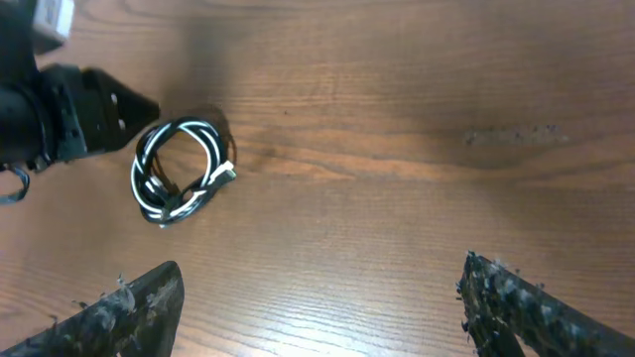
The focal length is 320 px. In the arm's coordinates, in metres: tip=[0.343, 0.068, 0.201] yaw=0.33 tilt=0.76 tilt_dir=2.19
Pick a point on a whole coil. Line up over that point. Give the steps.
Whole coil: pixel (179, 171)
Spot straight below the gripper: (377, 281)
Gap right in the image: about -0.218 m
Gap up in the image: about 0.118 m
Image right, in the arm's axes = (cos(yaw), sin(yaw)) = (cos(0.33), sin(0.33)) = (0.946, 0.324)
Image up, in the arm's axes = (-sin(yaw), cos(yaw)) = (-0.324, 0.946)
Move = gap right * image right + gap up * image up = -0.218 * (0.946, 0.324) + 0.118 * (-0.324, 0.946) = (-0.244, 0.041) m
Target = tip + move = (0.343, 0.068) + (-0.244, 0.041) = (0.099, 0.109) m
Length of the move = sqrt((-0.244)^2 + 0.041^2) = 0.247 m
Already lined up (within 0.02 m)? 0.247 >= 0.02, so no
